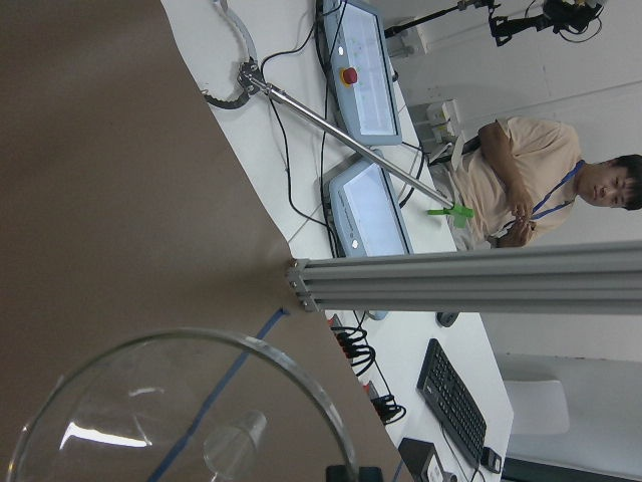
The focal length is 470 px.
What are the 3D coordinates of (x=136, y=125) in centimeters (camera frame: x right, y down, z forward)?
(-17.7, -11.4, 44.8)

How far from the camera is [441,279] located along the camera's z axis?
0.481 metres

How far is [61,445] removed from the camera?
0.198m

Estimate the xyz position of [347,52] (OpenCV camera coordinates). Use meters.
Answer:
(0.047, -0.347, 0.848)

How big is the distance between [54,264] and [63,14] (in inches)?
8.49

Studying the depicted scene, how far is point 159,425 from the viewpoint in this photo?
0.743 feet

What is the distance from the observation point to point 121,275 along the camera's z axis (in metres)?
0.429

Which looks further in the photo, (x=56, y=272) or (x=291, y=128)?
(x=291, y=128)

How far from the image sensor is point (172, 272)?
1.540ft

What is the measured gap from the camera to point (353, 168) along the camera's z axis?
0.845 m

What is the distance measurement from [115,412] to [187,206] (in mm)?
300

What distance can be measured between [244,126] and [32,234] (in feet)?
1.209

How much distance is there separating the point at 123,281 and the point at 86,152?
0.393 ft

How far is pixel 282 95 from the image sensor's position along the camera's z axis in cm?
71.3

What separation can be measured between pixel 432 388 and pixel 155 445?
0.859 metres

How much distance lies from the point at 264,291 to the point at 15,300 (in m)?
0.263

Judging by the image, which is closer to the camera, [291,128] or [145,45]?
[145,45]

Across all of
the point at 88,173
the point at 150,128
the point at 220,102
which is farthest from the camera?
the point at 220,102

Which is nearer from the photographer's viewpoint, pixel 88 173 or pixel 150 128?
pixel 88 173

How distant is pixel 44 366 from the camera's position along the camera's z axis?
374mm

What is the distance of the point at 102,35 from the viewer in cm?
42.6

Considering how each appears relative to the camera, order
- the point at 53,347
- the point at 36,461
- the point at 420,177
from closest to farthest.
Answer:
1. the point at 36,461
2. the point at 53,347
3. the point at 420,177

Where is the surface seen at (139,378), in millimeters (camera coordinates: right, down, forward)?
(-86, 64, 222)
